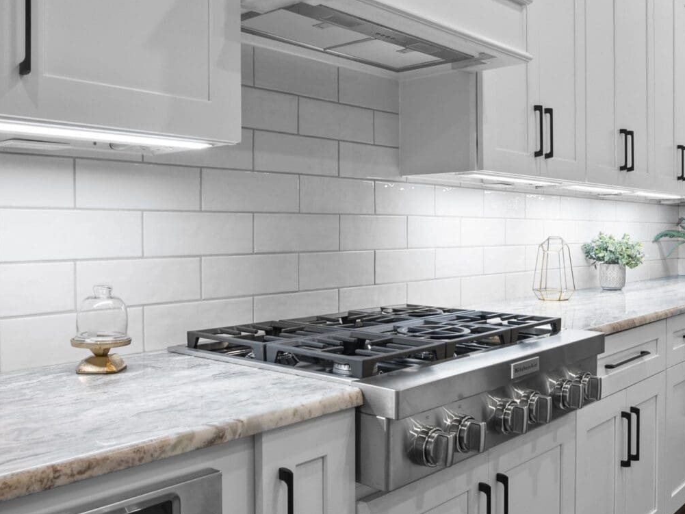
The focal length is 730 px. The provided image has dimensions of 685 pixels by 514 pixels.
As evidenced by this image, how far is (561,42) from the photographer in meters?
2.56

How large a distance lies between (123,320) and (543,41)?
172cm

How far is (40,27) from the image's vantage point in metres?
1.20

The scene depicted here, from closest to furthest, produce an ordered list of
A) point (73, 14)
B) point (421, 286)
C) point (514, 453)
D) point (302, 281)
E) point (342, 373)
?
1. point (73, 14)
2. point (342, 373)
3. point (514, 453)
4. point (302, 281)
5. point (421, 286)

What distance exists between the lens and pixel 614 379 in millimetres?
2271

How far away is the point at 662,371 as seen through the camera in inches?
104

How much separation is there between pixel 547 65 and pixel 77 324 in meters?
1.76

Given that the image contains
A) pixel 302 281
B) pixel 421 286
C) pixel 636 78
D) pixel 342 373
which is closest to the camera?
pixel 342 373

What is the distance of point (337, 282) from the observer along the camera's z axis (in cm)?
225

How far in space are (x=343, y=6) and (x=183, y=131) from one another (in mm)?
445

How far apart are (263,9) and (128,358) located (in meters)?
0.84

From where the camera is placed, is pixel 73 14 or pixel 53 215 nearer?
pixel 73 14

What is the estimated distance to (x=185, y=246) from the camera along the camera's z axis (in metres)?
1.85

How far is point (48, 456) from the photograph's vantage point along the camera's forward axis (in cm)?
95

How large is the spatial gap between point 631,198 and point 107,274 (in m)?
3.08

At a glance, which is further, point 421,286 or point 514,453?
point 421,286

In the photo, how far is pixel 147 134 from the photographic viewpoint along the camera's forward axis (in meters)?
1.38

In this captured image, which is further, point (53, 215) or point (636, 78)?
point (636, 78)

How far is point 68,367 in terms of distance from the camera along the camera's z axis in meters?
1.60

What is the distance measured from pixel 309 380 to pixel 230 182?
729 millimetres

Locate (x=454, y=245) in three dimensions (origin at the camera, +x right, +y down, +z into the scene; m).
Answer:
(0.42, -0.04, 2.68)

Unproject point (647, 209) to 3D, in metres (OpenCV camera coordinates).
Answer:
(1.80, -0.28, 4.17)

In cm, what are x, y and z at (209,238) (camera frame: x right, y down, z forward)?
(-34, -5, 191)
